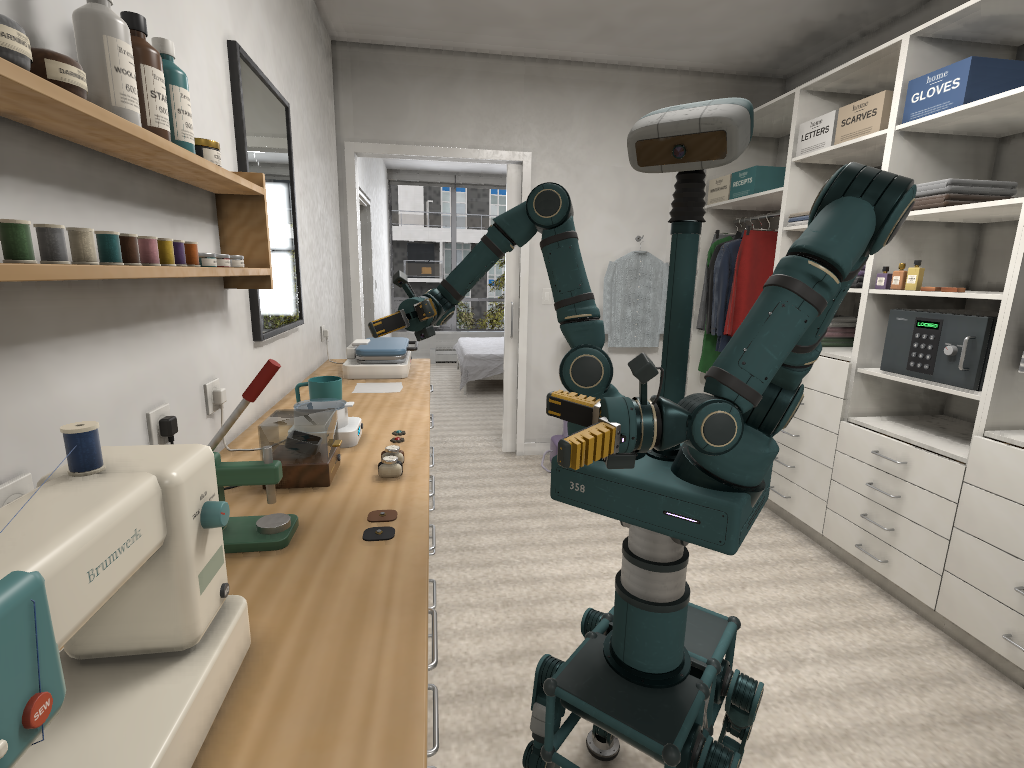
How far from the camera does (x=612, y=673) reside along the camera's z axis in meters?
1.139

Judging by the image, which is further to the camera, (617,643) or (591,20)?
(591,20)

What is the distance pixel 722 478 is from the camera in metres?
0.927

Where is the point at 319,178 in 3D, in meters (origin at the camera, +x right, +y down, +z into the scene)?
(-1.042, -1.112, 2.785)

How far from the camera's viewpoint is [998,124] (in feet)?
6.793

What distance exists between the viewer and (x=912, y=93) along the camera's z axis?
6.951ft

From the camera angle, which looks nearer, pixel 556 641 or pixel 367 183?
pixel 556 641

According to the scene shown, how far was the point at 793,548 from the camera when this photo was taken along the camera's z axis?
2652 millimetres

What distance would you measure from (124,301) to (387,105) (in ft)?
9.205

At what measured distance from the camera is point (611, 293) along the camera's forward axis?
3.713m

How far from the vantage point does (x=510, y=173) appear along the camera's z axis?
11.585ft

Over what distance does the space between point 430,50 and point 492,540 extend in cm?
301.5

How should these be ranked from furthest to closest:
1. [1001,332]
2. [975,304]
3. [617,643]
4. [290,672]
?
[975,304]
[1001,332]
[617,643]
[290,672]

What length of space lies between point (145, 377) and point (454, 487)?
2383mm

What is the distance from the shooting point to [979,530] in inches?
72.54

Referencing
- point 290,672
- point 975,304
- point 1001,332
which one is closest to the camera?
point 290,672

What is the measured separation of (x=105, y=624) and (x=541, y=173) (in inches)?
136.94

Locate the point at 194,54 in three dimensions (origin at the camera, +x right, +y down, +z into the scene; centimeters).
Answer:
(-81.2, -84.2, 131.5)

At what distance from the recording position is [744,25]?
2881 mm

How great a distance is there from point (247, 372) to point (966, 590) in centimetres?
265.7

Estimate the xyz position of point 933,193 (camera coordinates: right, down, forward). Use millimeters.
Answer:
(1669, -754, 2037)

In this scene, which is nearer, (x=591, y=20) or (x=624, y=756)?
(x=624, y=756)

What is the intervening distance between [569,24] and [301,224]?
190.9 centimetres
